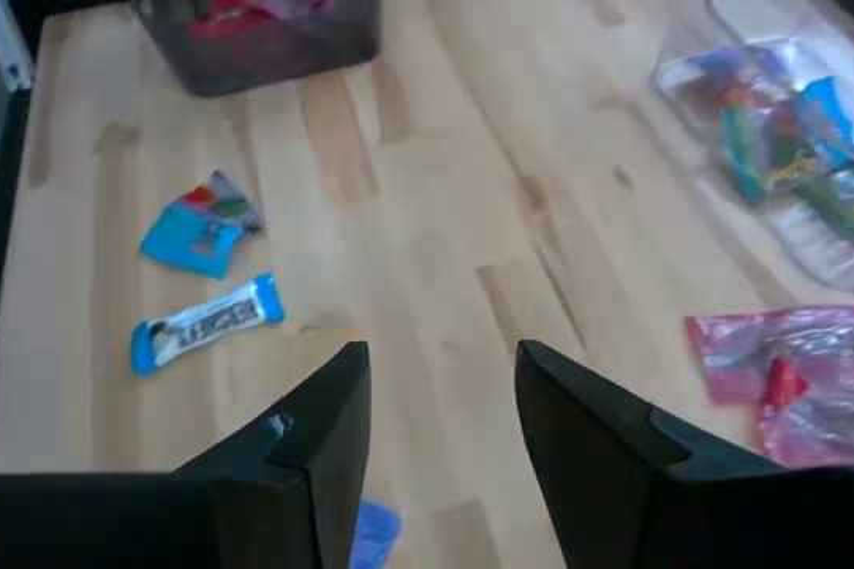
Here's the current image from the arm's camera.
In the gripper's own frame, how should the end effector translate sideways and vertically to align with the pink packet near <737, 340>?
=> 18.7 cm to the right, 8.5 cm down
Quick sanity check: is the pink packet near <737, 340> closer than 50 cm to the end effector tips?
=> yes
